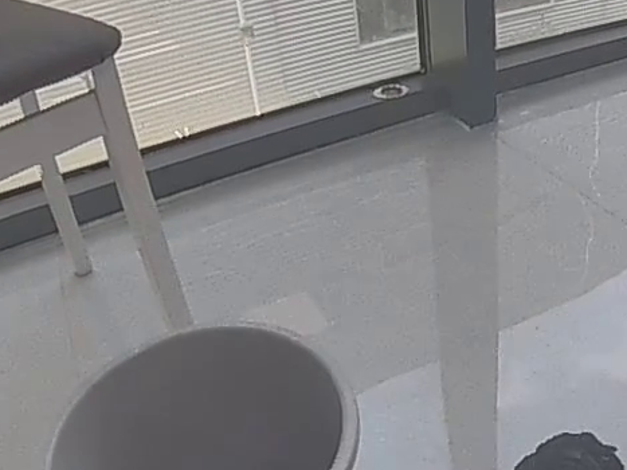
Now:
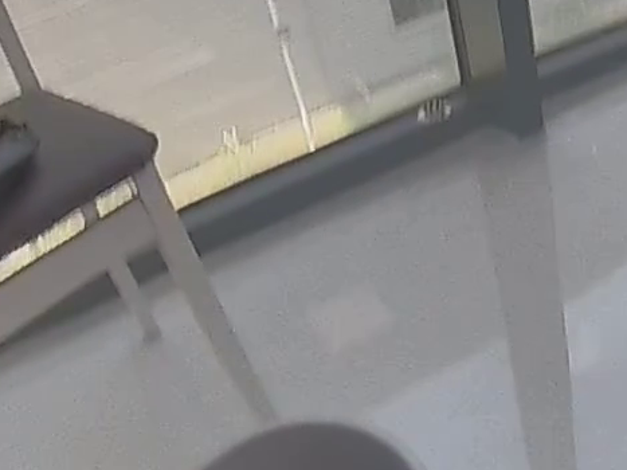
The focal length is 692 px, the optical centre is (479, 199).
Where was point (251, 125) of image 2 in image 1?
[209, 84]
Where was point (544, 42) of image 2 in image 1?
[506, 39]
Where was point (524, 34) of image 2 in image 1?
[487, 29]
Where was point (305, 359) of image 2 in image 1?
[235, 307]
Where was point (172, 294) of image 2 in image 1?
[112, 224]
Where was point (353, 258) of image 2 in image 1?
[295, 220]
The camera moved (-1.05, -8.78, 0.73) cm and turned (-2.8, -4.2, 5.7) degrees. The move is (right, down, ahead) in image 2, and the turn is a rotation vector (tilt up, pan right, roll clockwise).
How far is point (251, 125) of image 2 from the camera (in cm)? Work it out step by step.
Match in image 1: (209, 84)
Lens distortion: too large to triangulate
Estimated depth: about 120.8 cm
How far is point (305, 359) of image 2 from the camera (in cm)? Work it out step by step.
Match in image 1: (235, 307)
Lens distortion: too large to triangulate
Estimated depth: about 92.0 cm
